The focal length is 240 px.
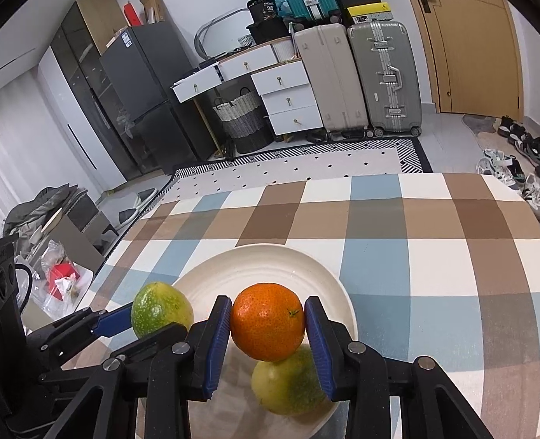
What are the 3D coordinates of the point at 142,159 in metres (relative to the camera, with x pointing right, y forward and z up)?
(-1.542, 2.566, 0.766)

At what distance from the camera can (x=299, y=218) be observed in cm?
31.9

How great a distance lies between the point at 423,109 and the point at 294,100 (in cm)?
120.9

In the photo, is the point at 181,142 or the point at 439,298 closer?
the point at 439,298

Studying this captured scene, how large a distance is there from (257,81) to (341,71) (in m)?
0.600

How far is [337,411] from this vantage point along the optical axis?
0.133 metres

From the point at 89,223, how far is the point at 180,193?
2.757 feet

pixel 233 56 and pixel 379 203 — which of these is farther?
pixel 233 56

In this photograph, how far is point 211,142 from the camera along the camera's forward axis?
225.4cm

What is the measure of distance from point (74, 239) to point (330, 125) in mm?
1881

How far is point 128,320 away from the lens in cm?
13.9

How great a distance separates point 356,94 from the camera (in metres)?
1.410

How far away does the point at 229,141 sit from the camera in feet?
7.036

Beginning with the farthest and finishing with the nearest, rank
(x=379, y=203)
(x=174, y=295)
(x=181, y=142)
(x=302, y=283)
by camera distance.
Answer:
(x=181, y=142)
(x=379, y=203)
(x=302, y=283)
(x=174, y=295)

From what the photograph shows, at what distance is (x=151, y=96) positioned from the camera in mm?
1787

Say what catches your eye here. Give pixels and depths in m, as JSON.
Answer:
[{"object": "round orange mandarin", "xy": [268, 320], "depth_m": 0.112}]

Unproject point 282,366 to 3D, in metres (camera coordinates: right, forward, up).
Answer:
(0.008, 0.127, -0.090)

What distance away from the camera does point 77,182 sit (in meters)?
2.799
